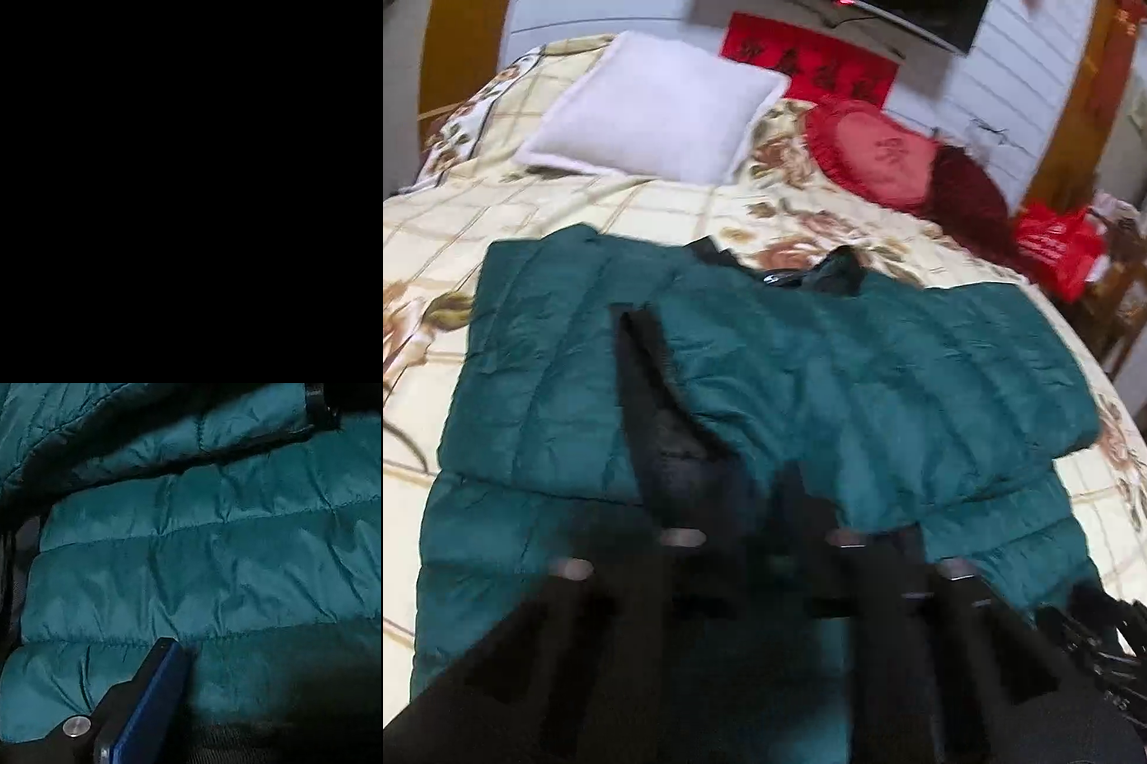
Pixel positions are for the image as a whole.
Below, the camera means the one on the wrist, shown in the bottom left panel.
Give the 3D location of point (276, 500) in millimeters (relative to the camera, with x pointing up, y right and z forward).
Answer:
(28, 33, 150)

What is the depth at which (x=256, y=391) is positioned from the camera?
0.159 m

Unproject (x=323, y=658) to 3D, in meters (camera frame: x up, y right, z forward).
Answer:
(-0.025, 0.037, 0.108)

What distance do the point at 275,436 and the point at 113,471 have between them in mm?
78

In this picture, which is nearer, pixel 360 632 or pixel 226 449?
pixel 360 632

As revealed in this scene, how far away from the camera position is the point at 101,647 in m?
0.140

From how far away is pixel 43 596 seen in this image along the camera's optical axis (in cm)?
16.6

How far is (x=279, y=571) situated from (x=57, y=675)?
0.294ft

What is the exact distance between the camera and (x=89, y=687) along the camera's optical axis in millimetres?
132

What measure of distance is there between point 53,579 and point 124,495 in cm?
5.1

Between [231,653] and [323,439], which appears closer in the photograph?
[231,653]

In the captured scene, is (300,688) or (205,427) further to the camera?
(205,427)

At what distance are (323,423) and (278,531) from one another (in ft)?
0.203

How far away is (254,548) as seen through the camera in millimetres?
141

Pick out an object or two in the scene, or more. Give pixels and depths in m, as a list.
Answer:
- jacket [261,536]: 0.143 m

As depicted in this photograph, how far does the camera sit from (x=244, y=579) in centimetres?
13.5

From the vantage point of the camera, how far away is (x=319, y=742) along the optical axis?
97 mm

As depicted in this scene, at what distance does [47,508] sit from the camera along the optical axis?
20.5 centimetres
